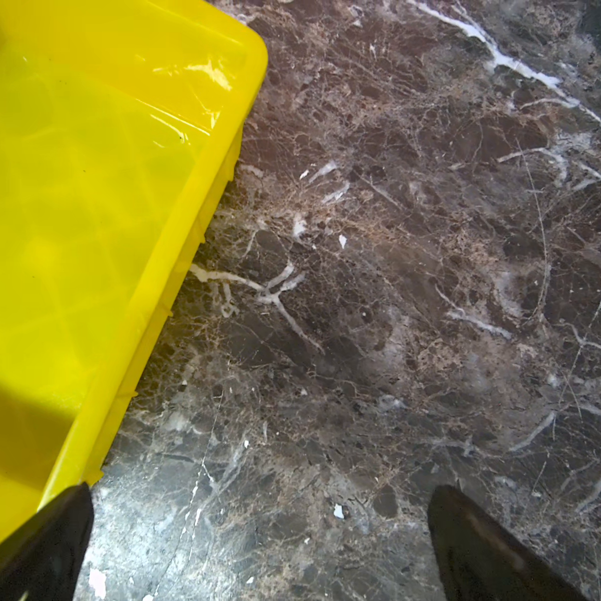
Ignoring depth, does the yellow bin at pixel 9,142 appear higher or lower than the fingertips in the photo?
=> higher
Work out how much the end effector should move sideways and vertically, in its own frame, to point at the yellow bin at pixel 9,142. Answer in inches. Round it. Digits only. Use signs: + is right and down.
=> [-6, -3]
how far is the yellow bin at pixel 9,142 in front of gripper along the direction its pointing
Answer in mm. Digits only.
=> 151
